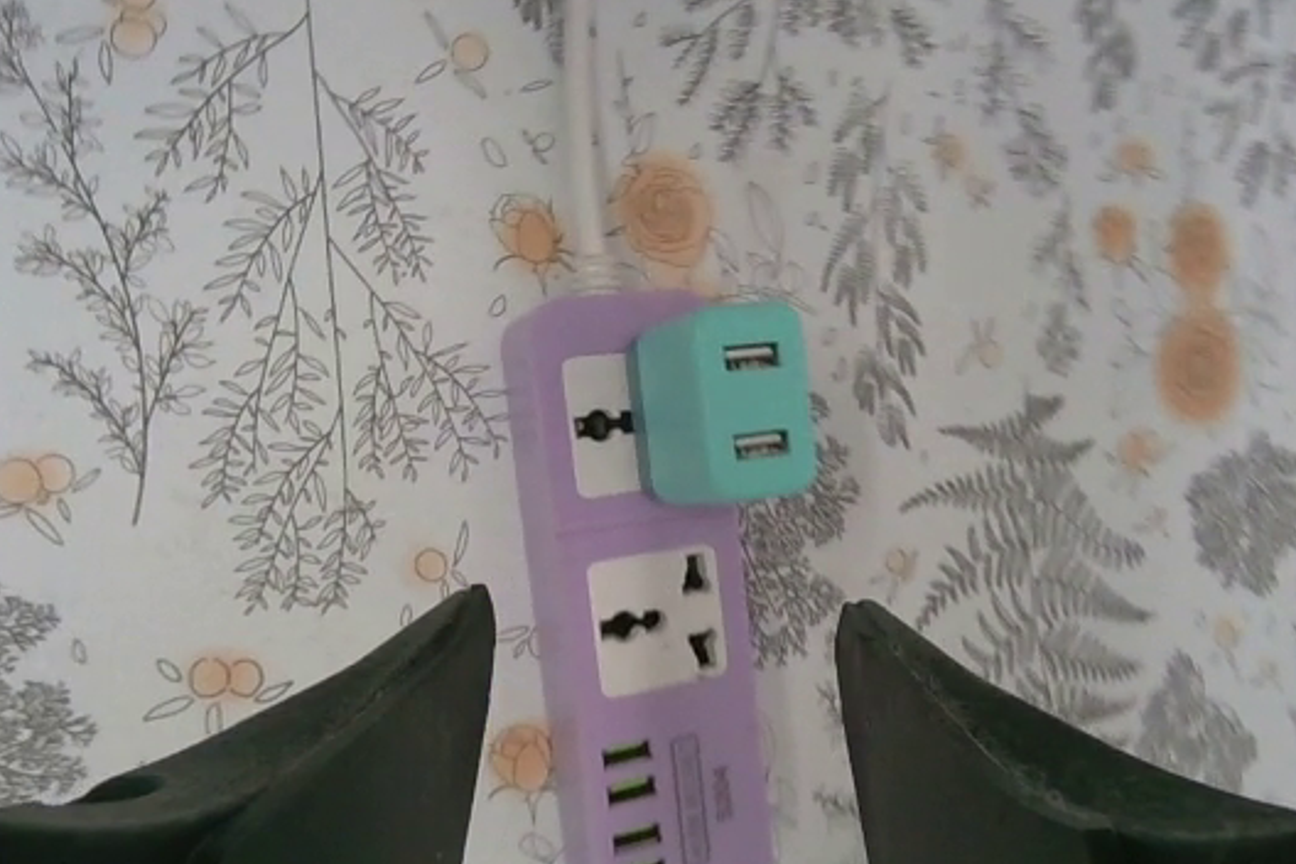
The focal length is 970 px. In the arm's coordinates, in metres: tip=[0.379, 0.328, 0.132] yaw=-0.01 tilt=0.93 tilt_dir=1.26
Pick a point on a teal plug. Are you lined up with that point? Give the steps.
Teal plug: at (722, 393)
Where the gripper would land if it went straight down: (507, 566)
Offset right in the image ≈ 0.027 m
Offset up in the image ≈ 0.039 m
Image right, in the arm's axes = (cos(yaw), sin(yaw)) = (cos(-0.01), sin(-0.01)) = (1.000, -0.010)
Image up, in the arm's axes = (-sin(yaw), cos(yaw)) = (0.010, 1.000)
Move = offset right × image right + offset up × image up = 0.027 × (1.000, -0.010) + 0.039 × (0.010, 1.000) = (0.027, 0.039) m
Goal = tip + move = (0.379, 0.328) + (0.027, 0.039) = (0.406, 0.367) m
Length of the move = √(0.027² + 0.039²) = 0.047 m
Lined up (within 0.02 m)? 0.047 ≥ 0.02, so no
